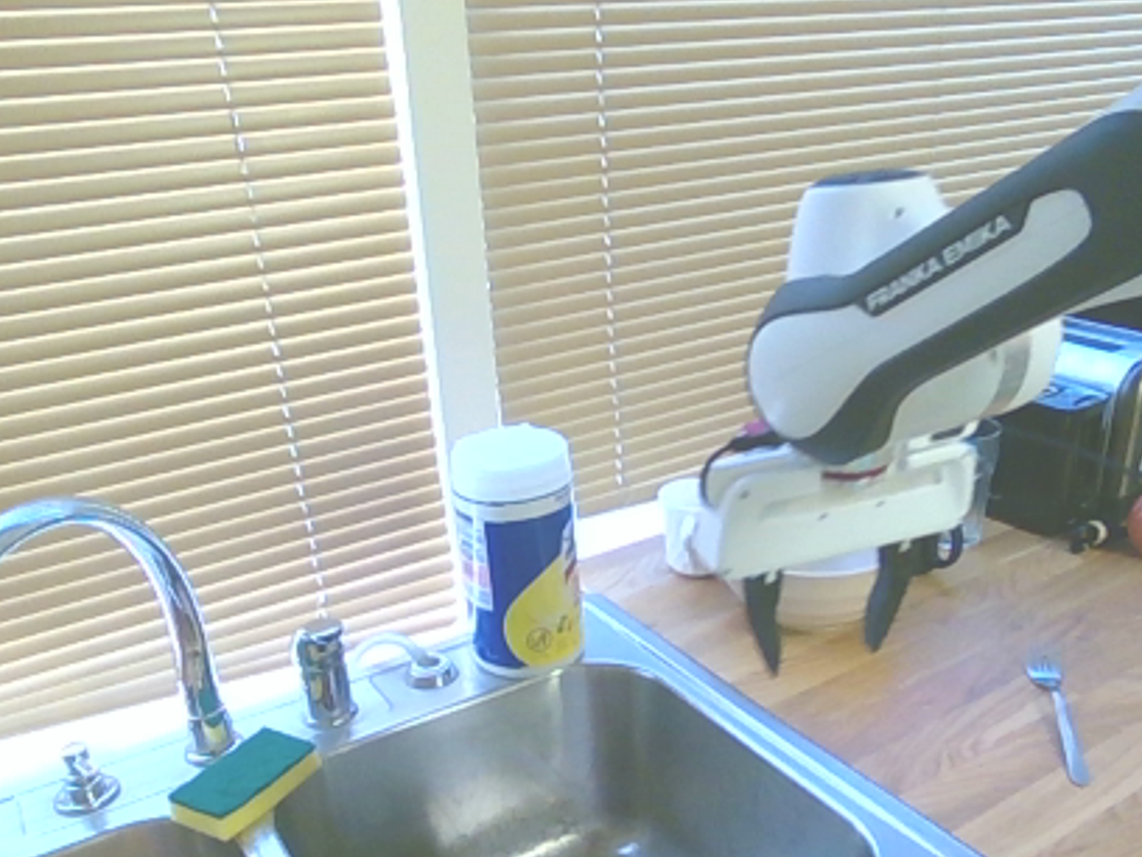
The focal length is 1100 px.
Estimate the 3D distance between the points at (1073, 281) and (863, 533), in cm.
33.5
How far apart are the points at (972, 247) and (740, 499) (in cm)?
27.0
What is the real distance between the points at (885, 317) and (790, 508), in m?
0.235
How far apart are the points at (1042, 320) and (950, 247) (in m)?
0.050
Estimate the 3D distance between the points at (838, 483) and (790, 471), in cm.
3.3
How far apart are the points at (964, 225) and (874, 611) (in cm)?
39.8
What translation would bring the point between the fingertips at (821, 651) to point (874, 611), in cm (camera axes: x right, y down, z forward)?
3.8, -3.0, -0.6
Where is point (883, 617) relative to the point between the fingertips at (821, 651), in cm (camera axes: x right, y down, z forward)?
4.3, -2.6, -1.0
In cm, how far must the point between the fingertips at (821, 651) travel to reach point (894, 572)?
8.0
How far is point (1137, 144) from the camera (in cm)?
40.9
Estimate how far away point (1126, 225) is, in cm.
41.6
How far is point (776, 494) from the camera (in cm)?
71.6
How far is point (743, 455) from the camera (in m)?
0.713
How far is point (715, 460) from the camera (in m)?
0.708
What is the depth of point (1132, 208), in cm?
41.3
